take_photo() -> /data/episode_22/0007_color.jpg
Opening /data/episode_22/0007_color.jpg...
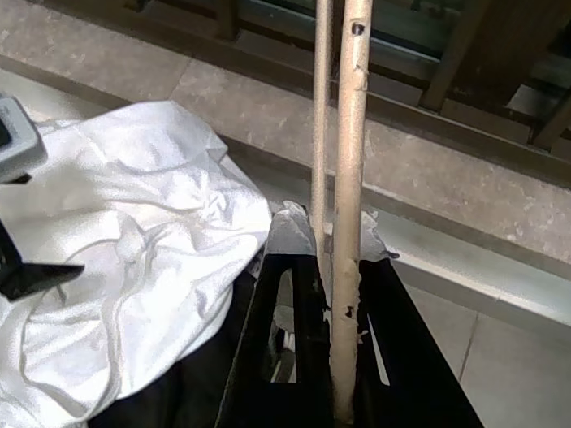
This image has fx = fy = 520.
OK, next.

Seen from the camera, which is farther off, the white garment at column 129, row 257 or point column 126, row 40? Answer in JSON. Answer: {"value": "point column 126, row 40"}
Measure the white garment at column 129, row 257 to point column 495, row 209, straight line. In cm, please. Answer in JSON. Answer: {"value_cm": 41.2}
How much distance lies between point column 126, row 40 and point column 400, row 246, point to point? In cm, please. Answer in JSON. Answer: {"value_cm": 48.3}
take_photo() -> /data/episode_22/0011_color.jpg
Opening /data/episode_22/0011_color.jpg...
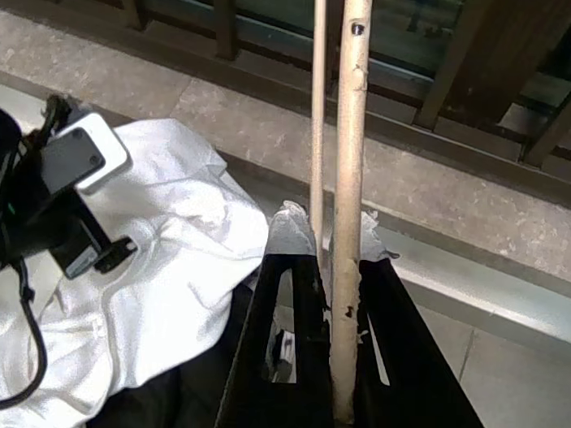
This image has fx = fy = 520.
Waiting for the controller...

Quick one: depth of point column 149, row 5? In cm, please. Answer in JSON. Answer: {"value_cm": 67.6}
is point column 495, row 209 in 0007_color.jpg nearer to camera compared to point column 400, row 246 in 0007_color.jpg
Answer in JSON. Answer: {"value": true}
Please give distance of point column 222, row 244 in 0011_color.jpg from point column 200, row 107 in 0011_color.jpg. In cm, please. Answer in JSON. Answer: {"value_cm": 24.7}
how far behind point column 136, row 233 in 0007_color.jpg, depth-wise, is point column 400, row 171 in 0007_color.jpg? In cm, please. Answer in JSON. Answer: {"value_cm": 13.9}
